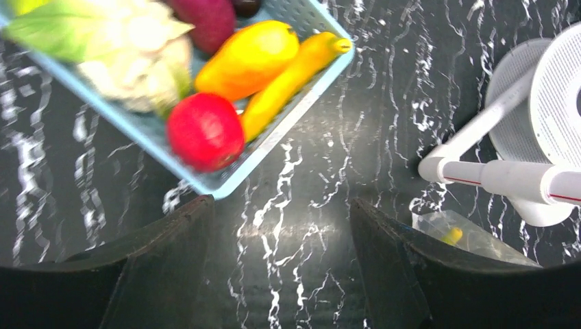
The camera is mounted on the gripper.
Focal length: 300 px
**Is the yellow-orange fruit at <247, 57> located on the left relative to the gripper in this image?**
Yes

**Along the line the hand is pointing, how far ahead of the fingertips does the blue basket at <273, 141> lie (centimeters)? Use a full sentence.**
Measured along the approach axis, the fingertips are short of the blue basket at <273, 141> by 11.8cm.

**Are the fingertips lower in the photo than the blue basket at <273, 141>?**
Yes.

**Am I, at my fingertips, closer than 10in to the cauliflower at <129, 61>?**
Yes

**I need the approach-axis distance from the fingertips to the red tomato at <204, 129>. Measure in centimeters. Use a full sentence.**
The red tomato at <204, 129> lies ahead of the gripper tips, along the gripper axis, by 11.8cm.

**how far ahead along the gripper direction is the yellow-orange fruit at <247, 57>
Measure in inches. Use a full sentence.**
The remaining forward travel before the fingers are even with the yellow-orange fruit at <247, 57> is 6.9in.

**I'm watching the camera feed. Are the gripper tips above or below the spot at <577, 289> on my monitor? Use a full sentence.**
The gripper tips appear above the spot at <577, 289> in the photo.

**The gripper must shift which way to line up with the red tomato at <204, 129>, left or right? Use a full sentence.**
Horizontally, the red tomato at <204, 129> is offset from the gripper to the left.

